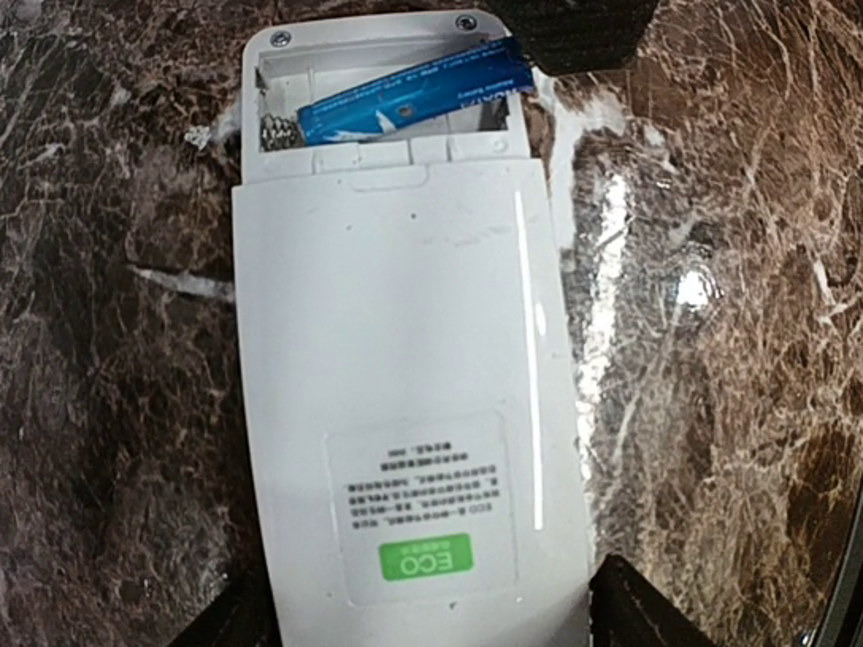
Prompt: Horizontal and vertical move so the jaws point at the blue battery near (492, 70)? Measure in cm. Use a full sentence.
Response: To line the gripper up with the blue battery near (492, 70), it should move 0.9 cm to the right and 8.8 cm up.

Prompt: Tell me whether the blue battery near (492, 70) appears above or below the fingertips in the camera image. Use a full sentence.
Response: In the camera image, the blue battery near (492, 70) is above the fingertips.

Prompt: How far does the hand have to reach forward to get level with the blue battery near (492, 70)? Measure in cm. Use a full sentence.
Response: The gripper's remaining advance to be level with the blue battery near (492, 70) is 3.3 cm.

